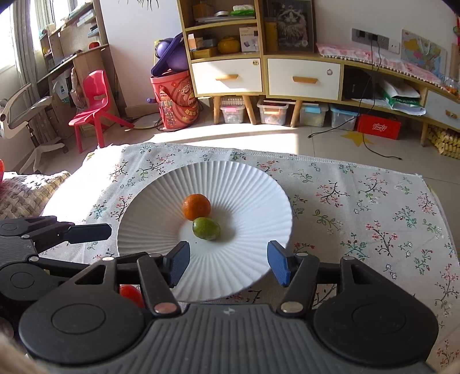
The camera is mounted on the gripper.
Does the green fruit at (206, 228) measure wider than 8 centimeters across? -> No.
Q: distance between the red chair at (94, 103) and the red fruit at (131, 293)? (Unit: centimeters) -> 156.8 centimeters.
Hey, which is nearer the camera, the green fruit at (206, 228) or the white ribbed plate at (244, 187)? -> The green fruit.
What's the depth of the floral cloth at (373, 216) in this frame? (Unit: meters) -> 0.266 meters.
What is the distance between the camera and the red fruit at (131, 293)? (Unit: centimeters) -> 19.7 centimeters.
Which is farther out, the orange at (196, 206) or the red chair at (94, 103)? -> The red chair.
